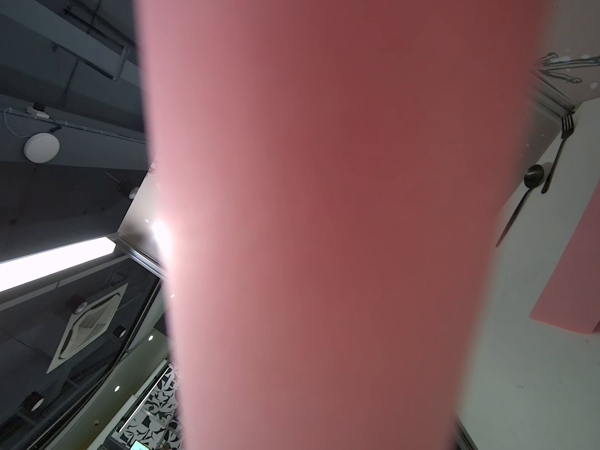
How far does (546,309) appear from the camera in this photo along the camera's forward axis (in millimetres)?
470

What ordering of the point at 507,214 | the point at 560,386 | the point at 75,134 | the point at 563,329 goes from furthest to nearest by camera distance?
1. the point at 75,134
2. the point at 507,214
3. the point at 563,329
4. the point at 560,386

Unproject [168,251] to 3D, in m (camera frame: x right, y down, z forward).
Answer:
(-0.044, 0.008, 0.081)

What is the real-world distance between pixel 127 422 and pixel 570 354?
579mm

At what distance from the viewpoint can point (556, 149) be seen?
656 mm

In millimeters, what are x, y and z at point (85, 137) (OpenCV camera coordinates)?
(-1935, -737, 2141)

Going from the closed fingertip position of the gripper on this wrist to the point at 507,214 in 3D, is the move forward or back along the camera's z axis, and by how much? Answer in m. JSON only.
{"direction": "forward", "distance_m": 0.581}

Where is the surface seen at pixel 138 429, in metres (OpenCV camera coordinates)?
(-0.046, 0.054, 0.069)

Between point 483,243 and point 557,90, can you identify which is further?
point 557,90

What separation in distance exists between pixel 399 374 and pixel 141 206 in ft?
3.12

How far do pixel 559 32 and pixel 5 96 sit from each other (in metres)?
2.83

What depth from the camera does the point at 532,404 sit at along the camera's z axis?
1.354 feet

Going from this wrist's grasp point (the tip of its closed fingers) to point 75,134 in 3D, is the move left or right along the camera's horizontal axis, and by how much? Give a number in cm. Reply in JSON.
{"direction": "left", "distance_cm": 191.8}

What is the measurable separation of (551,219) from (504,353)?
281mm

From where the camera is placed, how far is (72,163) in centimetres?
212.9

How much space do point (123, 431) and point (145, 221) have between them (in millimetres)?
919

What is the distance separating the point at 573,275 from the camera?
462 millimetres

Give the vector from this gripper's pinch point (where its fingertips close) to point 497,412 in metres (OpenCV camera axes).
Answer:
(0.333, 0.243, 0.352)

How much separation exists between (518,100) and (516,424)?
21.16 inches

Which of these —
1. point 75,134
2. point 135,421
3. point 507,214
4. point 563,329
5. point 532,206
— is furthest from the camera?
point 75,134

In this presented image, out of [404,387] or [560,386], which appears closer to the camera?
[404,387]

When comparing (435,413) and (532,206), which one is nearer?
(435,413)

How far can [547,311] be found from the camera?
467mm

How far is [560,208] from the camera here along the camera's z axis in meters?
0.56

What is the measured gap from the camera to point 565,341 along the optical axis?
16.59 inches

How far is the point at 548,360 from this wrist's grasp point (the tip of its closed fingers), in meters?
0.54

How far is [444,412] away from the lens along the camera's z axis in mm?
76
